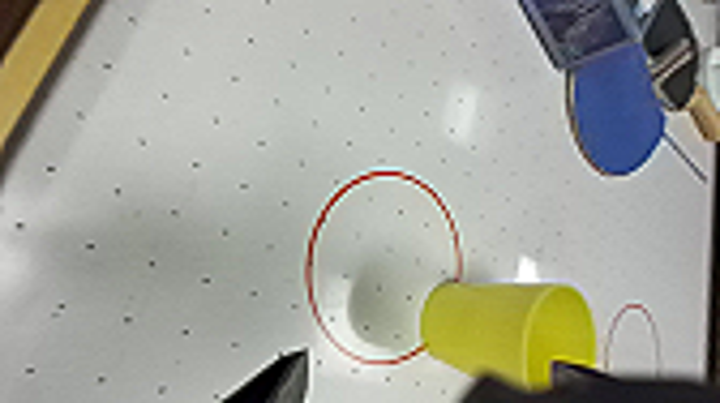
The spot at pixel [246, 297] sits 20.3 cm from the camera.
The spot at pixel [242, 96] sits 21.2 cm from the camera.
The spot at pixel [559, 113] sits 38.8 cm from the camera.
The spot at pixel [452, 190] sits 29.5 cm from the camera.
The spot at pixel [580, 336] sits 23.8 cm from the camera.
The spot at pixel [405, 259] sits 26.2 cm from the camera.
